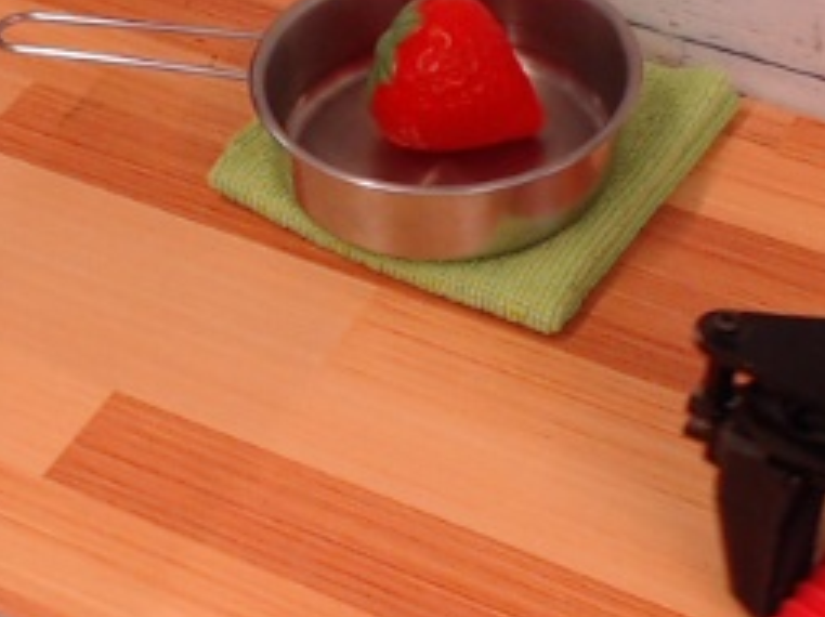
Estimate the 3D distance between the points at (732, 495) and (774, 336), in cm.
3.4
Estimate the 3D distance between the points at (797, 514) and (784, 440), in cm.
2.6
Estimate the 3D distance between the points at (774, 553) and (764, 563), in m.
0.004
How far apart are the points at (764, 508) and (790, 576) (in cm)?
3.5
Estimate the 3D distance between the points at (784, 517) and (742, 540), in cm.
1.3
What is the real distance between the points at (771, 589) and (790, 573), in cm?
1.4
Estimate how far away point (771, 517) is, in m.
0.399
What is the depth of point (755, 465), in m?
0.393
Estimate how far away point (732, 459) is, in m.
0.396
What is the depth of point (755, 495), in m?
0.398
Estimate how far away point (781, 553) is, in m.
0.408
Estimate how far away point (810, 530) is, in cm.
42.9
